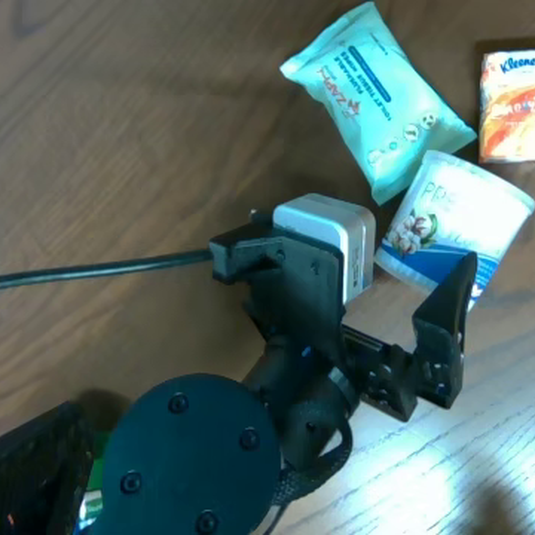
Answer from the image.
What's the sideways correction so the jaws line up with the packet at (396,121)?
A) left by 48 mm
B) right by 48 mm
B
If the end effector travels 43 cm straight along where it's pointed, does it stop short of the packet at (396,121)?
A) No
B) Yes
A
